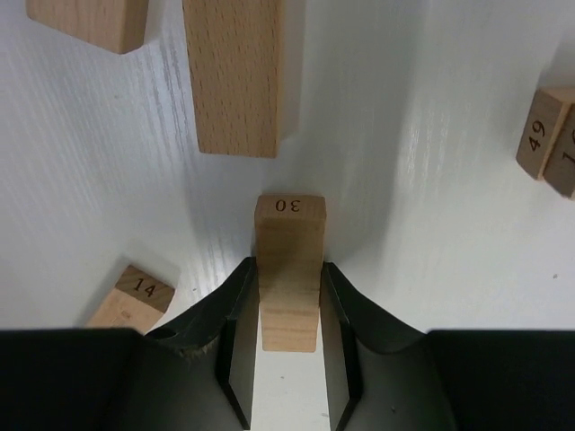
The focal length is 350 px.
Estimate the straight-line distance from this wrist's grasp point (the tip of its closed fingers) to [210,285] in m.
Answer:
0.038

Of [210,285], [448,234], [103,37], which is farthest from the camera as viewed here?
[210,285]

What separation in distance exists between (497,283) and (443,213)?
47mm

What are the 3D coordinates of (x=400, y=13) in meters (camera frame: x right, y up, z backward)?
(0.029, 0.056, -0.095)

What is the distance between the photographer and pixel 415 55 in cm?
10.1

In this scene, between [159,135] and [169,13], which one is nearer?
[169,13]

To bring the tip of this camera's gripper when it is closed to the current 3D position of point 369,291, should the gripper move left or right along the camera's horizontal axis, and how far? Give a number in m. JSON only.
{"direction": "right", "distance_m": 0.036}

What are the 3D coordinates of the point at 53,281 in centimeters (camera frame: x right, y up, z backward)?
(-11.5, -3.0, -16.7)

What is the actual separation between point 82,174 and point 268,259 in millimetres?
77

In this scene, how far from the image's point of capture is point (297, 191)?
13.0 centimetres

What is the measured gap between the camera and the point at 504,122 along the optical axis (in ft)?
0.363

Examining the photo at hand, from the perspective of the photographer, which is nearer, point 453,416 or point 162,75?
point 453,416

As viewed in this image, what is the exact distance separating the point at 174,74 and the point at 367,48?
59 mm

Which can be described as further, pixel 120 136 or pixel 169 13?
pixel 120 136

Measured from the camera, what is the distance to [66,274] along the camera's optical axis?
6.45 inches

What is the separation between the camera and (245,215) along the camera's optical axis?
0.452 feet

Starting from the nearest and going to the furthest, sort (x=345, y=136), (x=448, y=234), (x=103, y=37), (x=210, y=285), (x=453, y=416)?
(x=453, y=416) → (x=103, y=37) → (x=345, y=136) → (x=448, y=234) → (x=210, y=285)

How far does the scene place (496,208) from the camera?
12.9 centimetres

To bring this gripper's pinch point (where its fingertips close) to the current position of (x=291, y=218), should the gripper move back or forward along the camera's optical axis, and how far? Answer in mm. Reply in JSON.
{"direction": "back", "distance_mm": 29}

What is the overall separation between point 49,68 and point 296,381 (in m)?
0.185

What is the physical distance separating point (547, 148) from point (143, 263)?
0.511 feet

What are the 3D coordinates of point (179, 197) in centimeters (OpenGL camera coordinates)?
(-4.4, 0.9, -13.5)

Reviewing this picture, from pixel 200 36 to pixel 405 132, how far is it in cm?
6.8

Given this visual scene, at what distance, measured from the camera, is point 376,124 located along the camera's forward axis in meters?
0.114

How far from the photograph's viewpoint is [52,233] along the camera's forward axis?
15.0cm

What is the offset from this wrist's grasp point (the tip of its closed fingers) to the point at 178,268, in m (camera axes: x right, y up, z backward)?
(-0.049, 0.000, -0.008)

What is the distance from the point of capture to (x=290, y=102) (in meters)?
0.111
